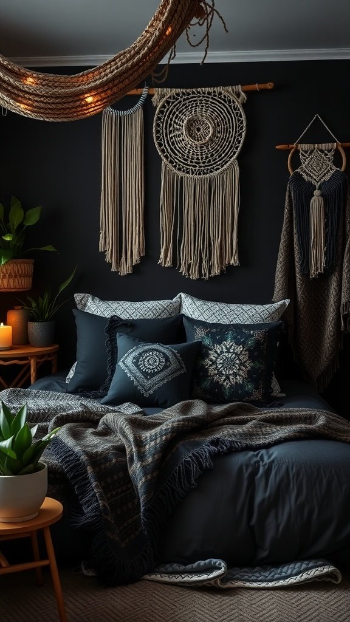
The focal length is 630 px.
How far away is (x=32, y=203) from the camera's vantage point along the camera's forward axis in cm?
433

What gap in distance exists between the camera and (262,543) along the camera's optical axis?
235 centimetres

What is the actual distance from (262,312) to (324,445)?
1.30 meters

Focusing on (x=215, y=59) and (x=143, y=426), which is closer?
(x=143, y=426)

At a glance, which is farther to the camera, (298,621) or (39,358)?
(39,358)

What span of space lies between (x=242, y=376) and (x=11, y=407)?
120 centimetres

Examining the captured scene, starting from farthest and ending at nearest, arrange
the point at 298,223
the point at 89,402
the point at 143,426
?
the point at 298,223
the point at 89,402
the point at 143,426

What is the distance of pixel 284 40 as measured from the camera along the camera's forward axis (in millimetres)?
3879

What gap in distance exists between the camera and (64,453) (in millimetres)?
2438

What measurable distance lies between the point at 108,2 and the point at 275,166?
1449mm

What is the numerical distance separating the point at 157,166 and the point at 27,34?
3.70ft

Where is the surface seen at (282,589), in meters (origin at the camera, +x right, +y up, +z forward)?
(0.39, -1.01, 2.28)

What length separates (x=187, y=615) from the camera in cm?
212

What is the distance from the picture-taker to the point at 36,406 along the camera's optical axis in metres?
2.88

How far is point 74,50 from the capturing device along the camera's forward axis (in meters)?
4.05

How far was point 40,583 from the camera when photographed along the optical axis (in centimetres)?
229

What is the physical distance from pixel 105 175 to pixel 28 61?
35.5 inches

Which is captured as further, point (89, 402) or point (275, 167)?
point (275, 167)

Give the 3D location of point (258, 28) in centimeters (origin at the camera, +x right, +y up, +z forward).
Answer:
(49, 166, 371)

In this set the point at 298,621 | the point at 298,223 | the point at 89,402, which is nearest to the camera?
the point at 298,621

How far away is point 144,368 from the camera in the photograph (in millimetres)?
3275

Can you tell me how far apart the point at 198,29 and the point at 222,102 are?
1.72ft

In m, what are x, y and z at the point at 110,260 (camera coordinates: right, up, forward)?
(-0.44, 0.34, 4.25)
